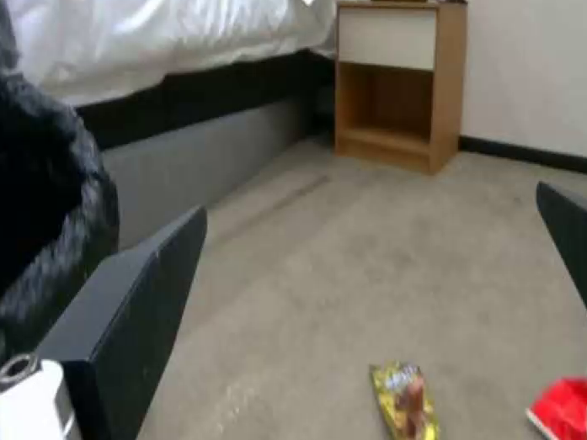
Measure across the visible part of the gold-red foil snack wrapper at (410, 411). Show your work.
Real size ≈ 6.7 cm
Opposite edges: (385, 419), (432, 405)
Size in the image = √((432 - 385)² + (419 - 405)²) = 49 px
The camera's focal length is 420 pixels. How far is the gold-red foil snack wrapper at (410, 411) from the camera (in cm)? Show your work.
Distance from the camera = focal length × real size / size in the image = 420 × 6.7 / 49 = 57.4 cm
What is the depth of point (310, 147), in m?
1.69
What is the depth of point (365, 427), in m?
0.57
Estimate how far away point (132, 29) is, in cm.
85.9
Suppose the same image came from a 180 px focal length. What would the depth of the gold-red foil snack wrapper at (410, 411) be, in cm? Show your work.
Distance from the camera = focal length × real size / size in the image = 180 × 6.7 / 49 = 24.6 cm
